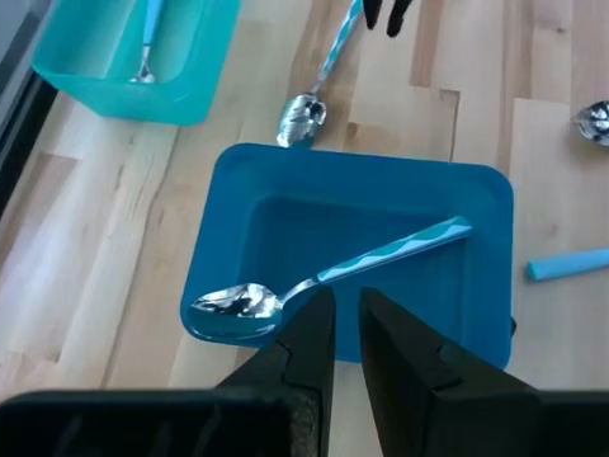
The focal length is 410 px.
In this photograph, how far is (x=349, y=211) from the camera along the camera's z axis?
0.315 metres

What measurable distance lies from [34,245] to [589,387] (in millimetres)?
422

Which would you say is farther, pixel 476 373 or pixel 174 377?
pixel 174 377

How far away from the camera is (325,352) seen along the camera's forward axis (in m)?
0.069

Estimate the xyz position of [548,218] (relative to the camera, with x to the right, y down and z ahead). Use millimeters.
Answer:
(181, -7, 300)

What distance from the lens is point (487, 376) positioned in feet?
0.199

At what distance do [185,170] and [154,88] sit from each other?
0.231 ft

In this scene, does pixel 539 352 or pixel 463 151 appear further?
pixel 463 151

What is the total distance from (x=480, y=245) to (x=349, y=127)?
141mm

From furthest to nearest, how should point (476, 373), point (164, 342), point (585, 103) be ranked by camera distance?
point (585, 103) → point (164, 342) → point (476, 373)

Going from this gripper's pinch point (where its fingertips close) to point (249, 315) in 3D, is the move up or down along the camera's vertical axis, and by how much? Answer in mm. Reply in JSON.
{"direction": "down", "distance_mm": 30}

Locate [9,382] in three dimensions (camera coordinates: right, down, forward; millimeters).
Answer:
(-217, 114, 301)

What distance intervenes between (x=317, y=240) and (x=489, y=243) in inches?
4.70

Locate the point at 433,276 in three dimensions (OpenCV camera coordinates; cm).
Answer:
(9.3, 3.4, 29.4)

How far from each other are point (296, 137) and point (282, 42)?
0.103m

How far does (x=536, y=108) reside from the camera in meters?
0.330

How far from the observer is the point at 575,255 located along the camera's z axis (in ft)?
0.927

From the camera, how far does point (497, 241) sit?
9.74 inches

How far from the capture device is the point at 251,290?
0.249 metres

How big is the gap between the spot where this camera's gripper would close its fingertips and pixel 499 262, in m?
0.167

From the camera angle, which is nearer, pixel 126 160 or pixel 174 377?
pixel 174 377

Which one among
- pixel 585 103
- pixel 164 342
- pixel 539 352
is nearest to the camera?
pixel 539 352

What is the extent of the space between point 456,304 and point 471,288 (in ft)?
0.049

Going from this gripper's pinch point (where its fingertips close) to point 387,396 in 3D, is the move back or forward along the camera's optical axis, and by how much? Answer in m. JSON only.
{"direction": "back", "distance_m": 0.033}

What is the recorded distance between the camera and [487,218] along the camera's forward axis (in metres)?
0.268

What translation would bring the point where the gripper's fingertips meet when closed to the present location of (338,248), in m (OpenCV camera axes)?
(0.014, -0.005, 0.199)

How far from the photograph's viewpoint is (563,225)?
29.7cm
